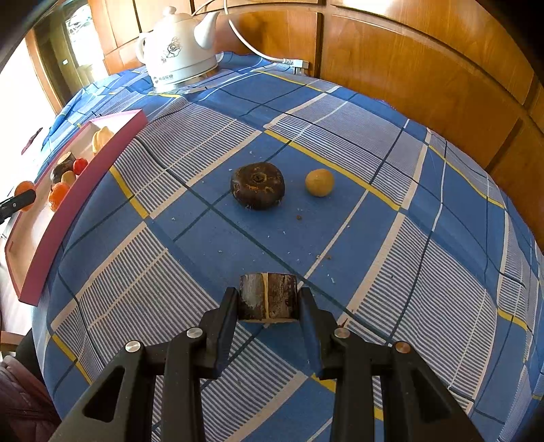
Query: Imagine someone sliding the cloth @ x=416, y=251 over to the dark round fruit @ x=257, y=186. Right or left, in the image?
Result: Left
Query: The dark round fruit @ x=257, y=186 narrower than 88 millimetres? (yes/no)
Result: Yes
